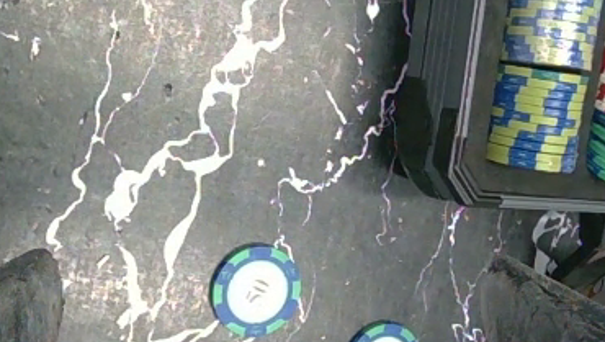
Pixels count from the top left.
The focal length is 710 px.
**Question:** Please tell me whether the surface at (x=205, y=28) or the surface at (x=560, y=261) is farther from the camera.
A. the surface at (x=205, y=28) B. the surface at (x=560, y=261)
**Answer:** B. the surface at (x=560, y=261)

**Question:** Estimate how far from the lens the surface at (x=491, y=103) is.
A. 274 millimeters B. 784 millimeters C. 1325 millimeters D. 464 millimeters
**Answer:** A. 274 millimeters

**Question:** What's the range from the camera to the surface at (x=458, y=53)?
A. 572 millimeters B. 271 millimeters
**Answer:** B. 271 millimeters

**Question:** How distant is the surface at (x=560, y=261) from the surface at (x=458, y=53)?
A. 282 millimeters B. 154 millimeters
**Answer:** B. 154 millimeters

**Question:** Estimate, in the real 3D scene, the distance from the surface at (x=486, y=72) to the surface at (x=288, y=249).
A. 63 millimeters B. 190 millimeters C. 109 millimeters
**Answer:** C. 109 millimeters

